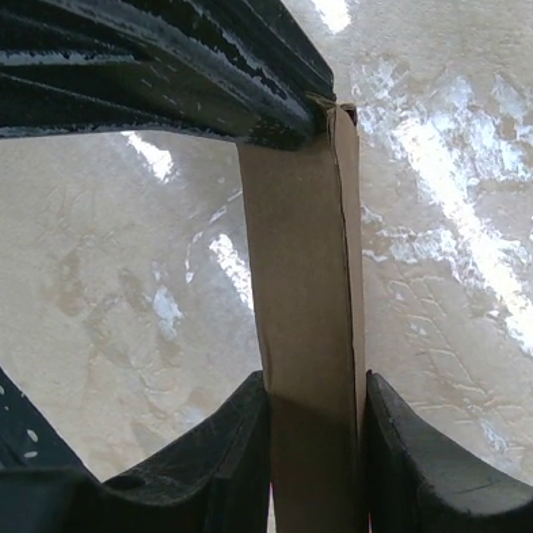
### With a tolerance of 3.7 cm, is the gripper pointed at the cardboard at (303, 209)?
No.

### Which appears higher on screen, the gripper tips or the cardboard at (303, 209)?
The cardboard at (303, 209).

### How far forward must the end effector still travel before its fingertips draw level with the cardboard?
0.7 cm.

